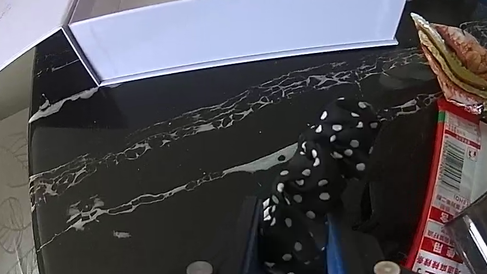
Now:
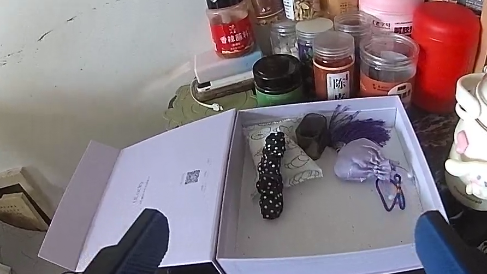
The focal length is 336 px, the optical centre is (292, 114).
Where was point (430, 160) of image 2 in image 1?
out of view
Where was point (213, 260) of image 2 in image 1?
[65, 27]
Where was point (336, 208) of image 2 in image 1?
out of view
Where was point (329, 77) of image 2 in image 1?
out of view
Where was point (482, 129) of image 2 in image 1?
out of view
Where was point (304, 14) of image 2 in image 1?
out of view
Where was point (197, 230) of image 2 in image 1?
[55, 4]
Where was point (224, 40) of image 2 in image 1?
out of view
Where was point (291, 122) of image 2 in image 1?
out of view
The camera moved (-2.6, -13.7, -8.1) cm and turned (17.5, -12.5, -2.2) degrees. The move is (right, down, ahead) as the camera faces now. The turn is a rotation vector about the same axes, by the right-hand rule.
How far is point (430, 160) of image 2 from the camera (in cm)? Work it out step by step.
Match in image 1: out of view, so can't triangulate
Depth ≈ 42.8 cm
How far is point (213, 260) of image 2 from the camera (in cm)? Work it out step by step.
Match in image 1: (65, 27)
Lens distortion: too large to triangulate
Depth ≈ 28.6 cm
